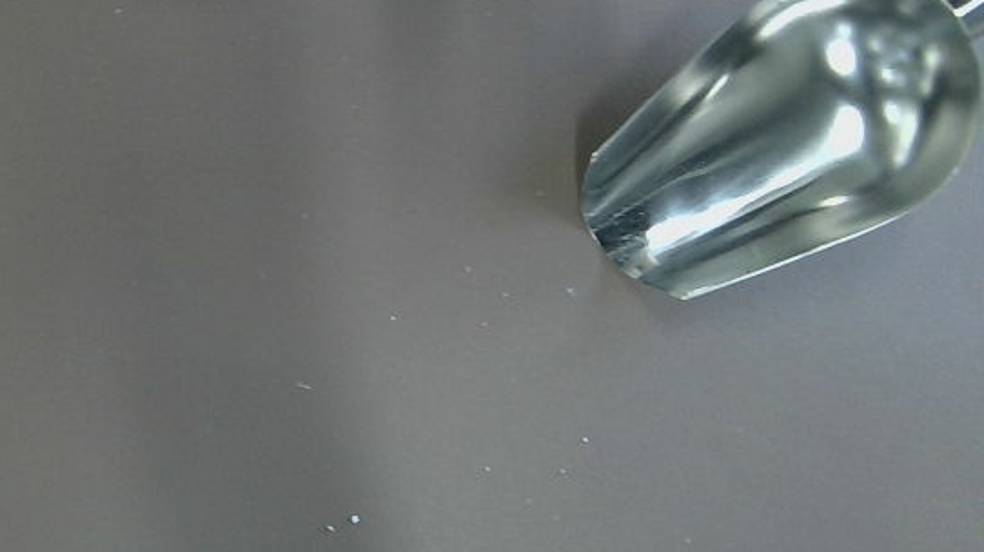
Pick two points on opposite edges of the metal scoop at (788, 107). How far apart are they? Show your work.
Physical size ≈ 9.5 cm
Edges: (729, 29), (879, 226)
Size in the image = √((879 - 729)² + (226 - 29)²) = 248 px
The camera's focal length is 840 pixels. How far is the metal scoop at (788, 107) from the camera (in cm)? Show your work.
Depth = focal length × physical size / size in the image = 840 × 9.5 / 248 = 32.2 cm
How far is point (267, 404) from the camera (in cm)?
35.1
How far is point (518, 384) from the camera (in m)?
0.351
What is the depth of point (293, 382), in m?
0.351
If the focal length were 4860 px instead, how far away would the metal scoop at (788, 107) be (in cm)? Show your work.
Depth = focal length × physical size / size in the image = 4860 × 9.5 / 248 = 186.2 cm
